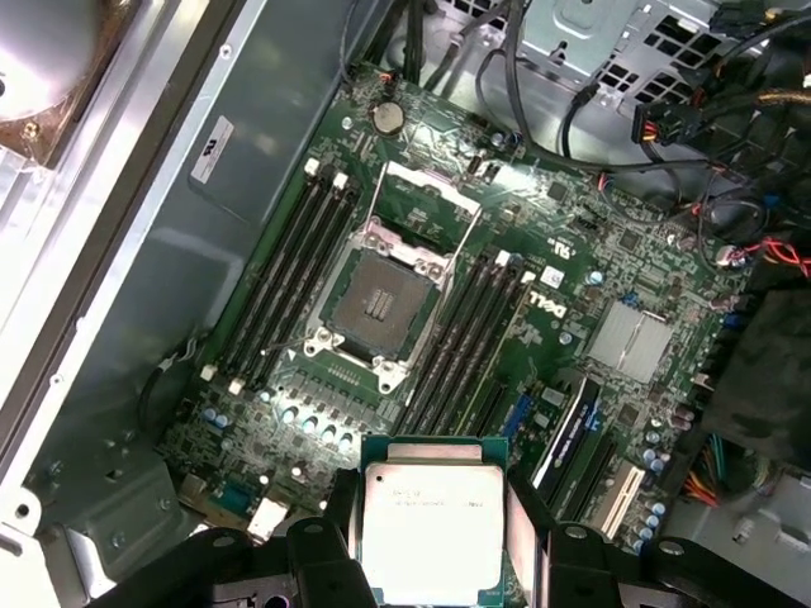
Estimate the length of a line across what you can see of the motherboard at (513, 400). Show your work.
True size ≈ 31.2 cm
Endpoints: (245, 270), (666, 474)
Size in the image = √((666 - 245)² + (474 - 270)²) = 468 px
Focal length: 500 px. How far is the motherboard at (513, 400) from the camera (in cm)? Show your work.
Distance from the camera = focal length · true size / size in the image = 500 · 31.2 / 468 = 33.3 cm
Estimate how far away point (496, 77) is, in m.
0.353
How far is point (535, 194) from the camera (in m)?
0.338
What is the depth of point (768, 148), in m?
0.266
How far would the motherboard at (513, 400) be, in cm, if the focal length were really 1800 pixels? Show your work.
Distance from the camera = focal length · true size / size in the image = 1800 · 31.2 / 468 = 120.0 cm
